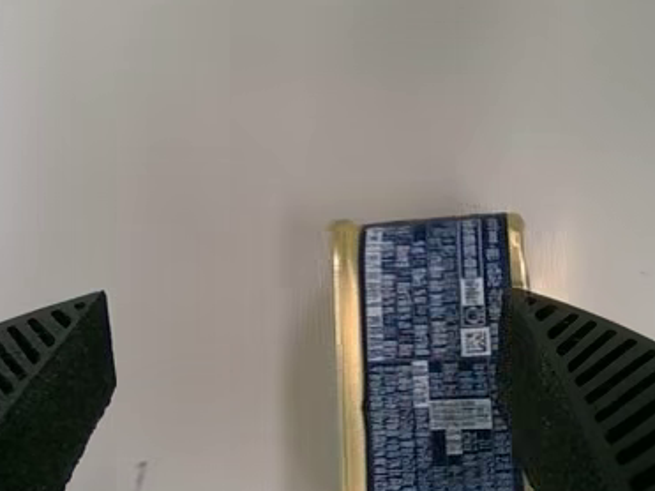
In this image, the depth of the can at 435,394 is roughly 8 inches.
When pixel 422,332 and pixel 188,98 are compared by camera distance, the farther is pixel 188,98.
Comparing pixel 240,142 with pixel 472,361, the nearer to the camera is pixel 472,361.
From the look of it, pixel 454,22 is 10 inches from the camera.
